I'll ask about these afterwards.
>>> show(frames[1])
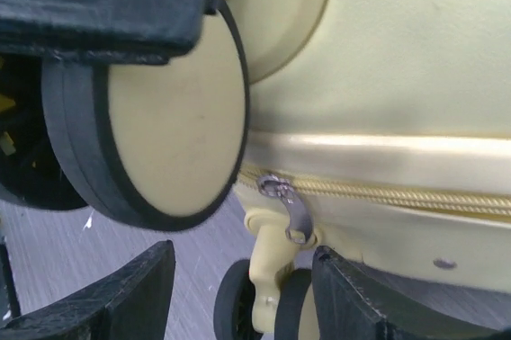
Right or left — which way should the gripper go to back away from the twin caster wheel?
right

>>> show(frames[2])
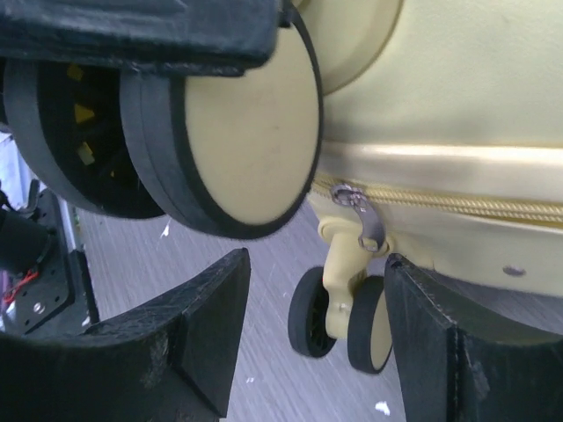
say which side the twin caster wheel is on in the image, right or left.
left

